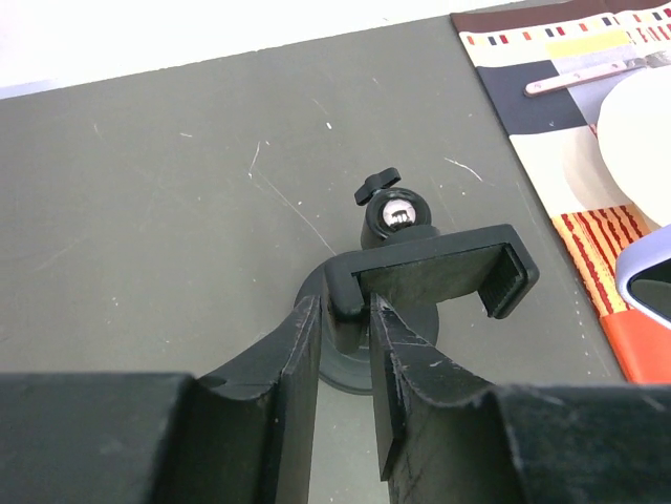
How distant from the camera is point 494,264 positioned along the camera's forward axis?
5.97 inches

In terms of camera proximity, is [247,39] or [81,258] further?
[247,39]

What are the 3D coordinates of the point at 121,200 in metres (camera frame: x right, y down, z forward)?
(-0.195, -0.047, 0.361)

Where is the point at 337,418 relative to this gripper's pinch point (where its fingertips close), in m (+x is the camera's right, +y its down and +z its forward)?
(-0.004, 0.101, 0.148)

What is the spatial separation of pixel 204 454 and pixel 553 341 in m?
0.343

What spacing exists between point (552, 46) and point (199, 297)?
1.494ft

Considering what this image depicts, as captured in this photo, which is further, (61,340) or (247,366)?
(61,340)

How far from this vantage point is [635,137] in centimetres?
37.8

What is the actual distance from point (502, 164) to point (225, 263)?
0.888ft

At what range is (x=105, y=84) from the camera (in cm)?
41.2

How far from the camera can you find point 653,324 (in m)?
0.325

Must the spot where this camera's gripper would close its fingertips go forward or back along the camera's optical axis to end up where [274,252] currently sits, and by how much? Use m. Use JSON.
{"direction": "forward", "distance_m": 0.197}

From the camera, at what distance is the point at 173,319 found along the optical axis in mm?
321

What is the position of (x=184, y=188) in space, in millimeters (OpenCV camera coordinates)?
(-141, -58, 367)

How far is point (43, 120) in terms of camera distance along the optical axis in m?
0.392

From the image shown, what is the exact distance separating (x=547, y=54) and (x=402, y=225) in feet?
1.328

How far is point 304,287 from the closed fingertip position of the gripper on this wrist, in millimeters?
177

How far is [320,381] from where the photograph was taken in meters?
0.307

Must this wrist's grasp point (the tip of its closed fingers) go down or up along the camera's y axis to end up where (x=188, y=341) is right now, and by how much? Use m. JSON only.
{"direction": "down", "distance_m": 0.049}

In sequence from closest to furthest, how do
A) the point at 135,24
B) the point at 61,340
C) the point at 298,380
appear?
1. the point at 298,380
2. the point at 61,340
3. the point at 135,24

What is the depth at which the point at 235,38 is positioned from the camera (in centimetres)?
44.2

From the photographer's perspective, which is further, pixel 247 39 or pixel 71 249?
pixel 247 39

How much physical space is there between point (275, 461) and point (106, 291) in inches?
12.66

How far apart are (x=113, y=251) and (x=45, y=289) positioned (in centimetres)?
5.8

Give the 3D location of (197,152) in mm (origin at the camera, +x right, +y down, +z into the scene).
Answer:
(-134, -94, 383)

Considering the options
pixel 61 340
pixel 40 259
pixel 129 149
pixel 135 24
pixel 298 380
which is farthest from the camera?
pixel 135 24

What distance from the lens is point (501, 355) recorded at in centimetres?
31.8
